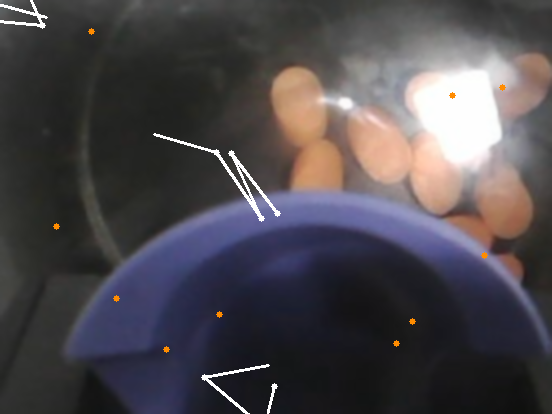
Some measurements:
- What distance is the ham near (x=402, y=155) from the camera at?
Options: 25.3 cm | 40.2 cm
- 25.3 cm
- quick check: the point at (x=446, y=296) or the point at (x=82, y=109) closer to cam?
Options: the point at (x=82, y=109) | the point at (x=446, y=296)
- the point at (x=446, y=296)
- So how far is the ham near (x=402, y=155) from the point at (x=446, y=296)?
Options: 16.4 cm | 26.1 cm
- 16.4 cm
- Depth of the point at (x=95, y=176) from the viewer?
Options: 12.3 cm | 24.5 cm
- 24.5 cm
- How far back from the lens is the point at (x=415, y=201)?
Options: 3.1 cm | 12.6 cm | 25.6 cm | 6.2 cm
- 25.6 cm
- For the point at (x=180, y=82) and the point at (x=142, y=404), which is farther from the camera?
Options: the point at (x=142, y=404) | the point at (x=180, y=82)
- the point at (x=180, y=82)
